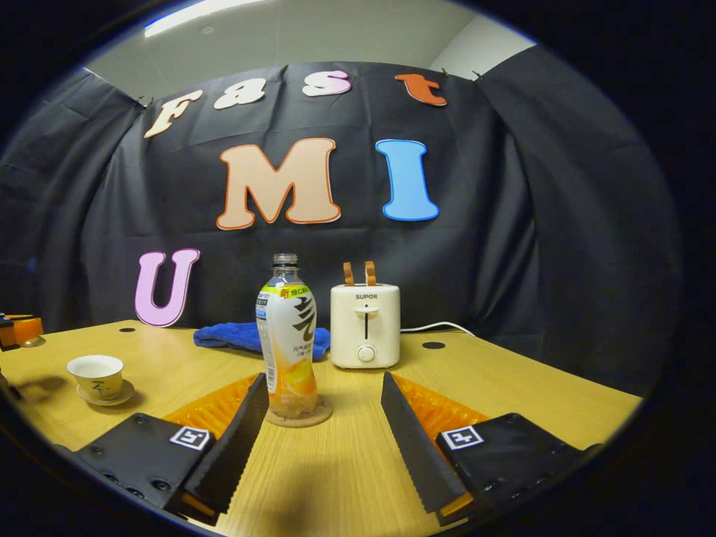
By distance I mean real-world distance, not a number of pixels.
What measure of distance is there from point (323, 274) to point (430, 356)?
37.7 centimetres

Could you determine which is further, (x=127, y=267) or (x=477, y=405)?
(x=127, y=267)

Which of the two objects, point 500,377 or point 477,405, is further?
point 500,377

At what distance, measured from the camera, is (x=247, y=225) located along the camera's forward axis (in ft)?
2.063

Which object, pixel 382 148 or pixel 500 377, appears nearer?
pixel 500 377

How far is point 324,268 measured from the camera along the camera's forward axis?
652mm

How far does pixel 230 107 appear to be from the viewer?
629 mm

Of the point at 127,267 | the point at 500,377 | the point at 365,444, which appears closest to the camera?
the point at 365,444

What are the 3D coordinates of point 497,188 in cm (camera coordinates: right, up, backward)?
(47.5, 30.3, -66.7)

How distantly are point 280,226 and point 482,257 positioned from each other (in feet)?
2.018

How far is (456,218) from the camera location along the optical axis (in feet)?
2.177

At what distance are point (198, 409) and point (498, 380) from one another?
1.188 feet

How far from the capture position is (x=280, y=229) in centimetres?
64.2

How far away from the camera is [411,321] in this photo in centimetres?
65.5

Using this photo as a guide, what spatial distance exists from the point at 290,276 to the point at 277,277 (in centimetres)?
1.3

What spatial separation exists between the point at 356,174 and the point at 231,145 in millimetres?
442

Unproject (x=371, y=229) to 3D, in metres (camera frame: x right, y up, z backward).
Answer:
(0.038, 0.123, -0.657)

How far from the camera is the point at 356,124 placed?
66.0 centimetres

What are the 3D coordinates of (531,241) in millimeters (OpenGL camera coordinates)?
(580, 105, -640)

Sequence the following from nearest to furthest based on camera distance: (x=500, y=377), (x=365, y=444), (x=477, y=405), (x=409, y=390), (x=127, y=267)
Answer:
(x=409, y=390) → (x=365, y=444) → (x=477, y=405) → (x=500, y=377) → (x=127, y=267)

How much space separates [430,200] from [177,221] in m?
0.807

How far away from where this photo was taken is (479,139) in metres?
0.662

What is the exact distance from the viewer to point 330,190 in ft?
2.127
